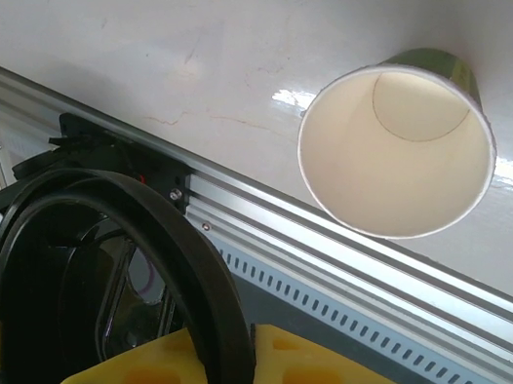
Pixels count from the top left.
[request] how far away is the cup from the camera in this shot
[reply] 0.279 m.
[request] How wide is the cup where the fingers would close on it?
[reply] 0.085 m.
